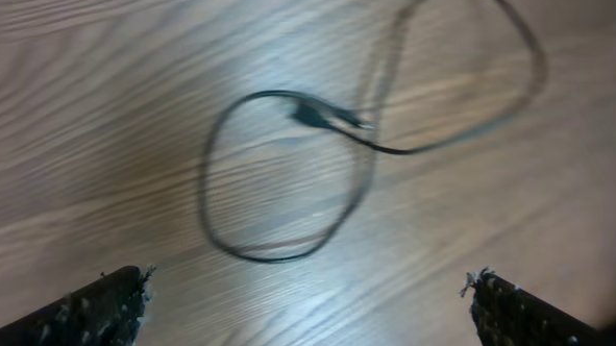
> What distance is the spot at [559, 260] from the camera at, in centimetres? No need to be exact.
39 cm
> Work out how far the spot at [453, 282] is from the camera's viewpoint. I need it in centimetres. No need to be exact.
37 cm
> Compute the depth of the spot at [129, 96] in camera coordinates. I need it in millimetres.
265 mm
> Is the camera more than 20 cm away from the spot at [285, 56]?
yes
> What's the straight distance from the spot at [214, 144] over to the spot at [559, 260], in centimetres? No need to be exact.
41 cm
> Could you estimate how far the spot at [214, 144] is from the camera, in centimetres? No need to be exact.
29 cm
